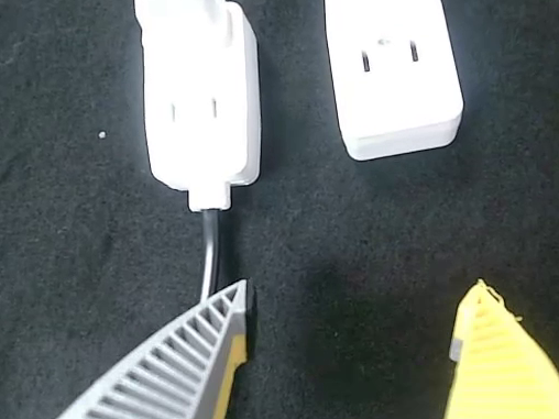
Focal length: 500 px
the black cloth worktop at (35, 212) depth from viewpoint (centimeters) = 16.1
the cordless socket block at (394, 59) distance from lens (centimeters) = 12.6
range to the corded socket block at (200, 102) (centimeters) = 13.4
